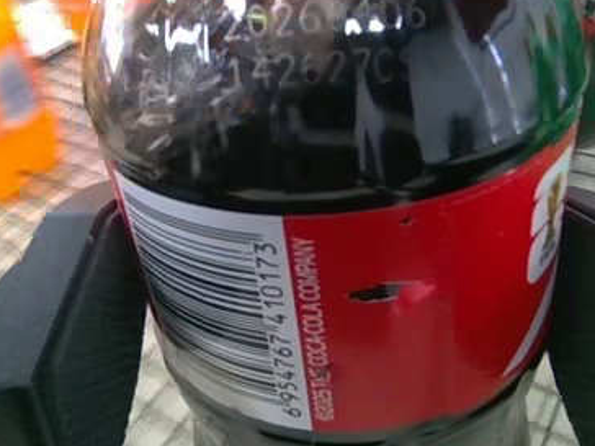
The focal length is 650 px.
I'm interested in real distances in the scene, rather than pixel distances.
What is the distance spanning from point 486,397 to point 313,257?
3.1cm

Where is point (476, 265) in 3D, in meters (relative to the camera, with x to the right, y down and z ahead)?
(0.018, 0.004, 0.066)

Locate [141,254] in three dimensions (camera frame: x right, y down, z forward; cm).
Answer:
(-1.8, 0.4, 7.6)

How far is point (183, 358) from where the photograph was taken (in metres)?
0.08

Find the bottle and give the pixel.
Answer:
(347, 177)

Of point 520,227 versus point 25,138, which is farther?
point 25,138

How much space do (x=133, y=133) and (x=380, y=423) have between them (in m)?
0.04

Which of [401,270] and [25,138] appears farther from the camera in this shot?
[25,138]

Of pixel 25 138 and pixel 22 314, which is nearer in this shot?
pixel 22 314

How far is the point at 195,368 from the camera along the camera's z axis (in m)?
0.08

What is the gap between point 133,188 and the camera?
66 mm

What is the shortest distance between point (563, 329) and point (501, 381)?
13 mm

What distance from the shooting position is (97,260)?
0.238 feet

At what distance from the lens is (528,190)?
0.212 ft

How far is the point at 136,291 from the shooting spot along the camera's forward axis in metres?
0.08

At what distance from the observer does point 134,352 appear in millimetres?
82

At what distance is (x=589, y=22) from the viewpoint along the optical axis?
0.21 metres
